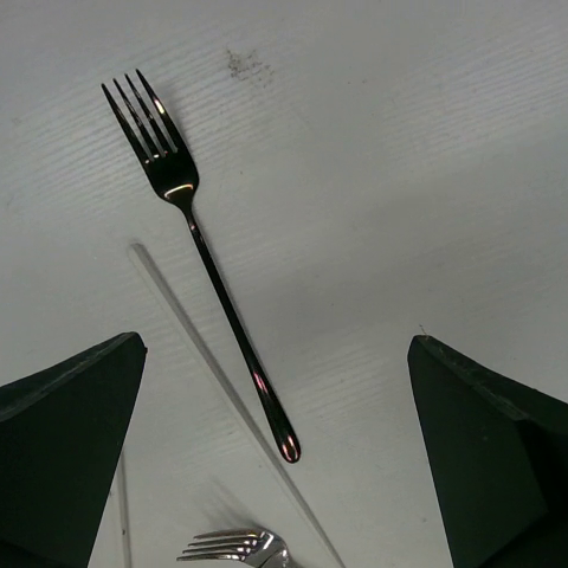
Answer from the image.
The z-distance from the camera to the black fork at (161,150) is two hundred nineteen millimetres.
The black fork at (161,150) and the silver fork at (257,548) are two hundred thirty-three millimetres apart.
